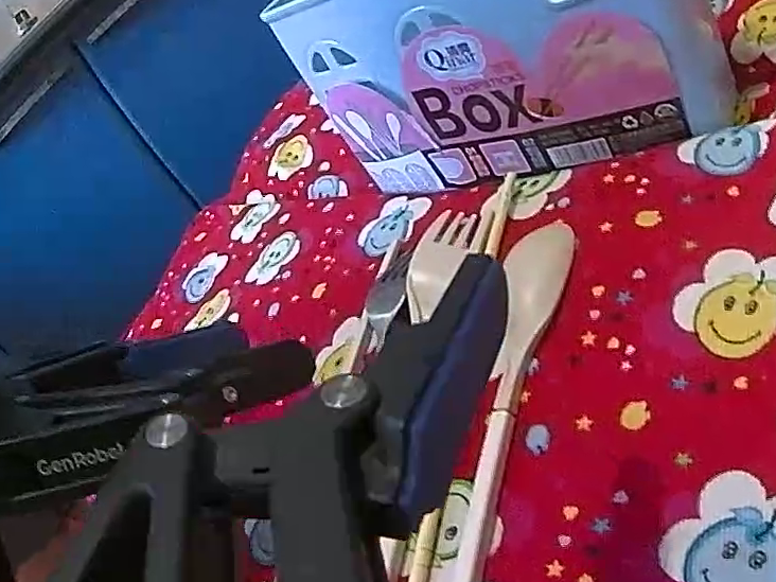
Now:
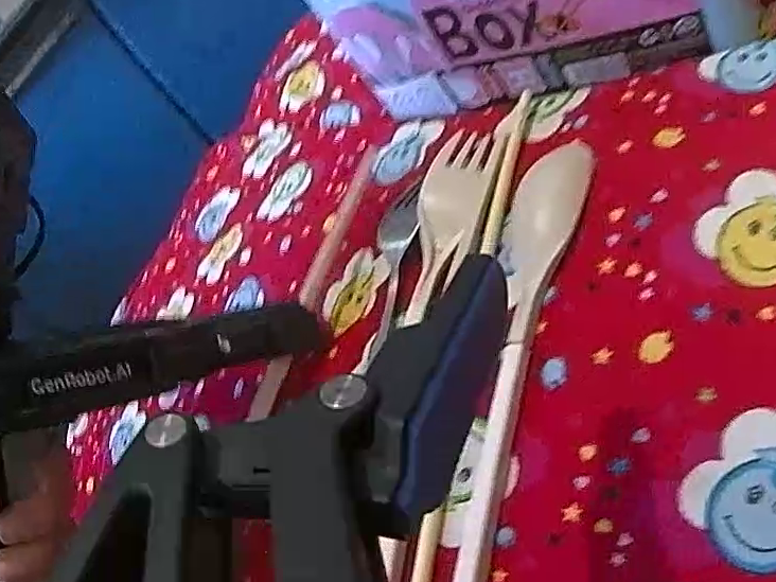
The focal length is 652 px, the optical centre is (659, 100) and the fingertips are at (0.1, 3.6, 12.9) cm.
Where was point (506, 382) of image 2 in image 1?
[491, 447]
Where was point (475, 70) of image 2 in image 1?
[462, 150]
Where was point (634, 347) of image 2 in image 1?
[615, 415]
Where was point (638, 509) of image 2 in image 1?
[619, 565]
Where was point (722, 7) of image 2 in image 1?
[700, 94]
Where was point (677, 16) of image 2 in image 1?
[657, 102]
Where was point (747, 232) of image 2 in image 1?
[723, 307]
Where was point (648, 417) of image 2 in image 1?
[628, 479]
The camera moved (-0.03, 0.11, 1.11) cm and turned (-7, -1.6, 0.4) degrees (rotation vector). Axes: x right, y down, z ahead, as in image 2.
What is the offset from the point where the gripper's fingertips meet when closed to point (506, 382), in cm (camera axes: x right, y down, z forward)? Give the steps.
Match in image 1: (491, 447)
Lens distortion: too large to triangulate
Estimated depth ≈ 16.4 cm
Right of the camera ≈ -4.2 cm
Down from the camera ≈ 7.8 cm
From the fingertips = (right, down, depth) − fingertips = (-4.2, 7.8, 16.4) − (0.1, 3.6, 12.9) = (-4.3, 4.2, 3.5) cm
Would closing now pinch that exact spot? no
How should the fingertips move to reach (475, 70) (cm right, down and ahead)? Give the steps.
Match in image 1: (462, 150)
Lens distortion: small
Without the rotation = (462, 150) rotated by (7, 1.6, -0.4) degrees = (482, 71)
Shift in x = 482 − 475 = 7 px, too small to triangulate
Estimated depth ≈ 26.6 cm
Right of the camera ≈ -7.7 cm
Down from the camera ≈ -1.2 cm
From the fingertips = (right, down, depth) − fingertips = (-7.7, -1.2, 26.6) − (0.1, 3.6, 12.9) = (-7.8, -4.8, 13.7) cm
Would closing now pinch that exact spot? no
